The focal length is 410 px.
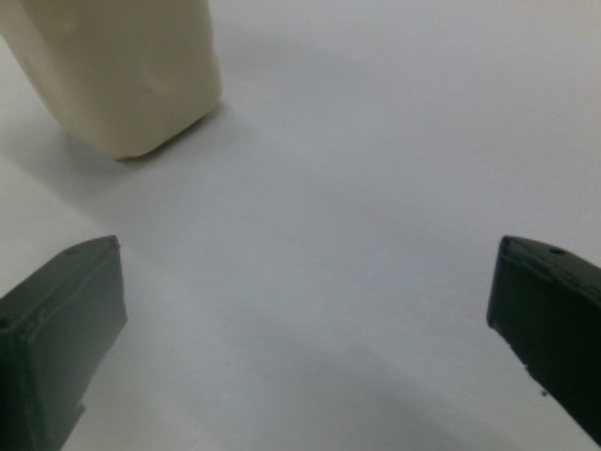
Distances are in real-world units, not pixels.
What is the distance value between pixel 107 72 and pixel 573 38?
27.8cm

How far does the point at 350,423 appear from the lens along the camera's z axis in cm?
12.7

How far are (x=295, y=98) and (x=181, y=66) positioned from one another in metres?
0.072

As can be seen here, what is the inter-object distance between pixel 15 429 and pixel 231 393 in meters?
0.082

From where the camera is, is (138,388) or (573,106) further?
(573,106)

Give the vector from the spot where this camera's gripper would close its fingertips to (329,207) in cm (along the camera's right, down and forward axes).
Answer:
(1.3, -1.4, 7.1)

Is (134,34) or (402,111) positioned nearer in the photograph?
(134,34)

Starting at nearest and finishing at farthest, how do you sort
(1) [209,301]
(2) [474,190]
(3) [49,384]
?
1. (3) [49,384]
2. (1) [209,301]
3. (2) [474,190]

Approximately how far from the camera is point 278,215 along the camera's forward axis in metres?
0.181

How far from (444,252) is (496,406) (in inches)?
2.29

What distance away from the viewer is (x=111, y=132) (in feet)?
0.608

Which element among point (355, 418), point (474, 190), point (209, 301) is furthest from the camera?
point (474, 190)

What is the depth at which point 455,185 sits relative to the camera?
190 mm

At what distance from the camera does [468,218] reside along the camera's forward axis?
17.8 centimetres

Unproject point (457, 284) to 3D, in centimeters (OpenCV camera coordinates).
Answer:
(5.8, 2.2, 15.7)

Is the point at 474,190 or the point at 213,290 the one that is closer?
the point at 213,290

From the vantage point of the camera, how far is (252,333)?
14.6cm

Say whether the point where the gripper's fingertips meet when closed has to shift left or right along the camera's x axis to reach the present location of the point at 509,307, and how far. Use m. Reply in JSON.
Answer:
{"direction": "right", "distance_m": 0.045}

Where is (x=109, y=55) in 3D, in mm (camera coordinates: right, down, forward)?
(-78, -70, 160)

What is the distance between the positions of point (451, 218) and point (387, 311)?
5.4 cm

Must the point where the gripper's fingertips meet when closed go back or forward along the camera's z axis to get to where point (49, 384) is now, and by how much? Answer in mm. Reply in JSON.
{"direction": "back", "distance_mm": 52}

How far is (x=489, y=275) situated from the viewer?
160mm

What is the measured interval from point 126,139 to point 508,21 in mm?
263

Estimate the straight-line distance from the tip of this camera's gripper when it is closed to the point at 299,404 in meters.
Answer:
0.054

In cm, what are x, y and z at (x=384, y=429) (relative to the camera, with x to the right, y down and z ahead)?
(2.5, 6.2, 12.6)

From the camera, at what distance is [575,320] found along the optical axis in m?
0.073

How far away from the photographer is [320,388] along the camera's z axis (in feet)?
0.439
